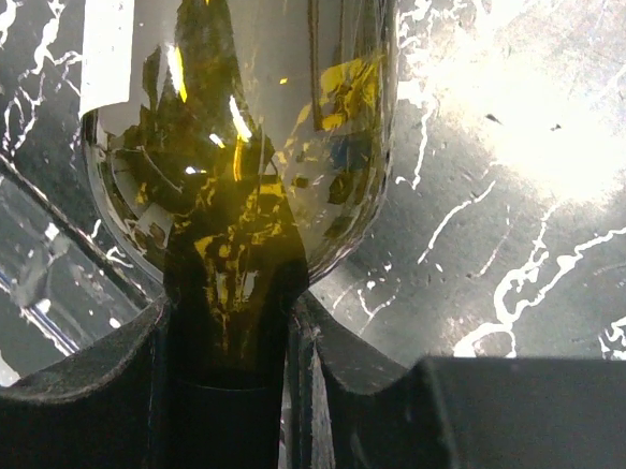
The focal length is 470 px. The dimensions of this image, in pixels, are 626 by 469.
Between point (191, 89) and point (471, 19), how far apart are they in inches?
7.21

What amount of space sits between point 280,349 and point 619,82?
0.654 feet

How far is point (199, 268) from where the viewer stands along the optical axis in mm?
101

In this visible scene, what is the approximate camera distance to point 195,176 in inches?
3.58

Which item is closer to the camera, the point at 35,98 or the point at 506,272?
the point at 506,272

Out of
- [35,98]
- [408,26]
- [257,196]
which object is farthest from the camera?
[35,98]

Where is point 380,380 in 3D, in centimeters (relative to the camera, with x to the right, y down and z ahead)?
(1.0, 2.2, 7.3)

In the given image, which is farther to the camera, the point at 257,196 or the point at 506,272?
the point at 506,272

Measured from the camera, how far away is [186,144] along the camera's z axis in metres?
0.089

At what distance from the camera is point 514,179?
23.4 cm

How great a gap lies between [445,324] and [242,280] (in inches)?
6.99

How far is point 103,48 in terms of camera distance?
0.087 meters

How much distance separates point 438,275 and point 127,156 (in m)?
0.192

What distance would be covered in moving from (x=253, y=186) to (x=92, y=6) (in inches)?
1.89

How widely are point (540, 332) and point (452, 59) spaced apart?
14.1cm

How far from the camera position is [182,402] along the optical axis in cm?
10.9

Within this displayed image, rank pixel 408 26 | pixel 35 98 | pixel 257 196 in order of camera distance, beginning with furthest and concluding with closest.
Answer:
pixel 35 98, pixel 408 26, pixel 257 196

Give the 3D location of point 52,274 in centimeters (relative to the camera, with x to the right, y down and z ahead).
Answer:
(-18.0, 2.7, 30.3)

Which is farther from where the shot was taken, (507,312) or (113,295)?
(113,295)

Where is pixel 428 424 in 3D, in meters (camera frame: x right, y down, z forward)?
(0.009, 0.016, 0.039)

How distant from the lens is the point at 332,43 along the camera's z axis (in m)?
0.091

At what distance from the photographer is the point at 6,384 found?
33.0 cm

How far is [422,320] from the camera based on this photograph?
256 millimetres
